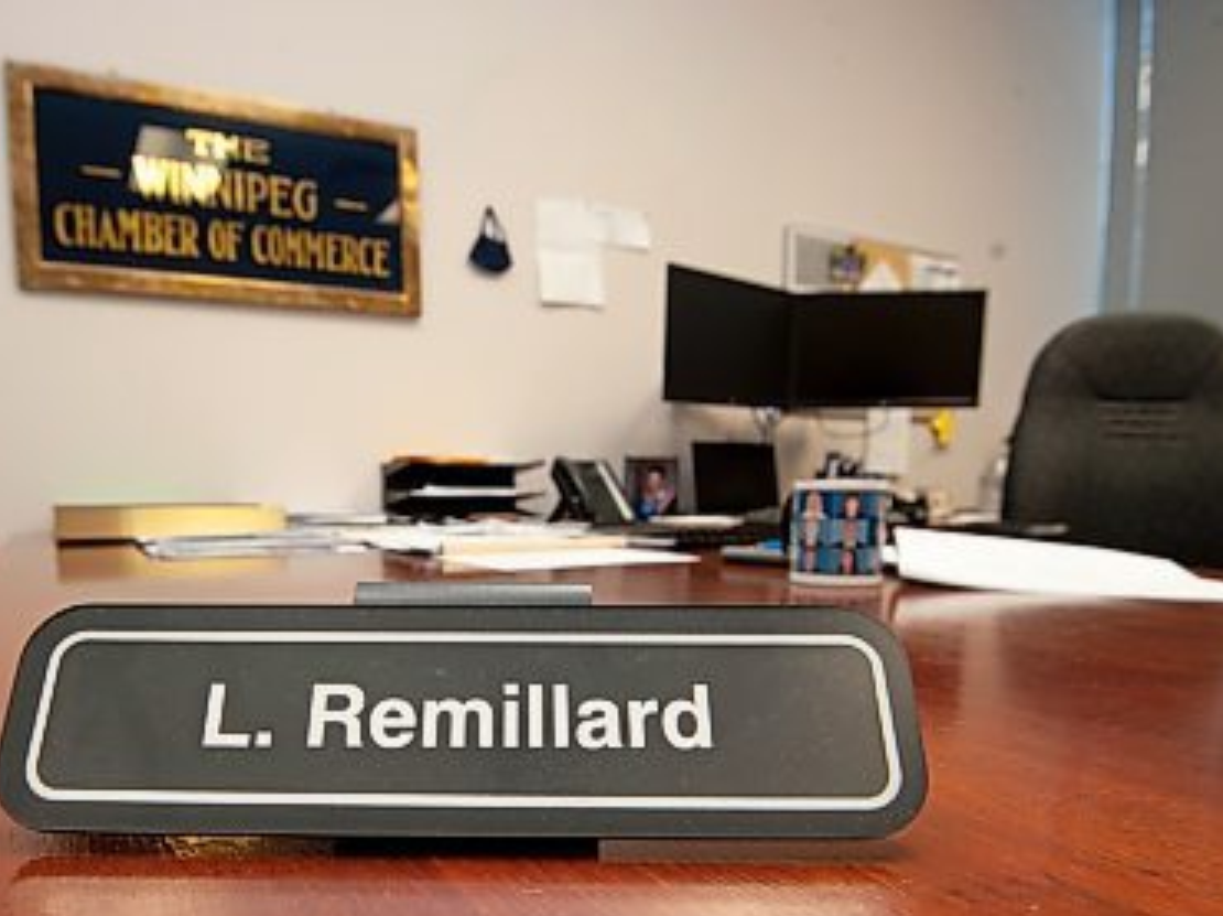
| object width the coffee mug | 0.09 m |
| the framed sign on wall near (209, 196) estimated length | 0.76 m |
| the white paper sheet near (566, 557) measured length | 0.29 m |
